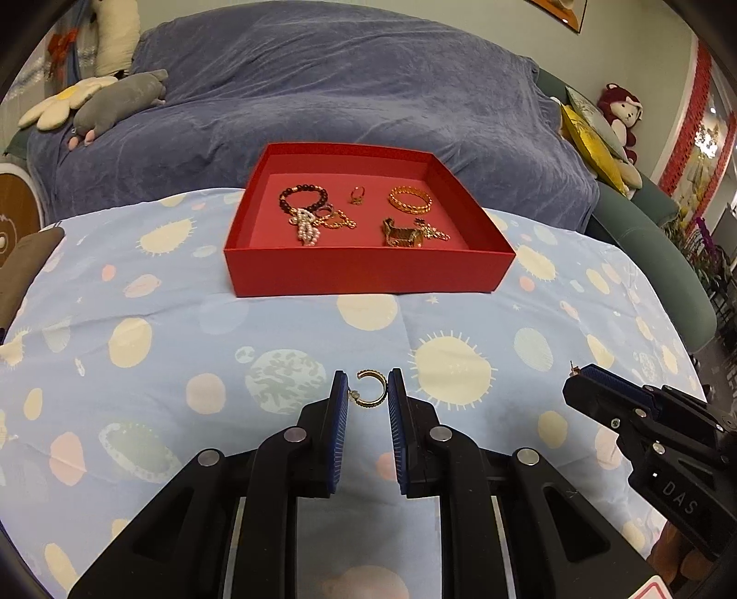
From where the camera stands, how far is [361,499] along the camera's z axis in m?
0.14

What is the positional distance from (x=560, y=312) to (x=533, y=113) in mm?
1279

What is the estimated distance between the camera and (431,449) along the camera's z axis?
0.07 m

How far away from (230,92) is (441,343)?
112.0 centimetres

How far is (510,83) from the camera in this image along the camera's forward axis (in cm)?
92.5

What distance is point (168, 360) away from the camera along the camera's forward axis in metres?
0.17

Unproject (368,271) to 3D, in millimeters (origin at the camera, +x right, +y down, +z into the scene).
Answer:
(-2, -29, 215)

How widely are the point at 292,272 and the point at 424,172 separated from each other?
29.5cm

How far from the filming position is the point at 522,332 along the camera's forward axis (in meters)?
0.24

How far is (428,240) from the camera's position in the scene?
0.30 meters

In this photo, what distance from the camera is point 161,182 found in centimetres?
58.6

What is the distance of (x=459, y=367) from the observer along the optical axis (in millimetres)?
205

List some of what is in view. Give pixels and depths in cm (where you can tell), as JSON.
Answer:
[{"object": "gold chain bracelet", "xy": [410, 199]}, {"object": "gold hoop earring", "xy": [368, 390]}, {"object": "small ring", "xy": [357, 195]}, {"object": "dark bead bracelet", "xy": [304, 199]}, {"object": "purple-blue cover", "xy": [345, 92], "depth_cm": 79.0}, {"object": "red tray", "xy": [368, 275], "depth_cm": 21.9}]

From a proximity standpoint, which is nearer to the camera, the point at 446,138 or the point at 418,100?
the point at 446,138

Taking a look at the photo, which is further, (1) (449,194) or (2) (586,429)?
(1) (449,194)

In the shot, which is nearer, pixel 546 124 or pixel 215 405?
pixel 215 405

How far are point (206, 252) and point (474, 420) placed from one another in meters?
0.27

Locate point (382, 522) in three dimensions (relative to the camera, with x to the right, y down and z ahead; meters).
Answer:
(0.007, 0.120, 0.130)
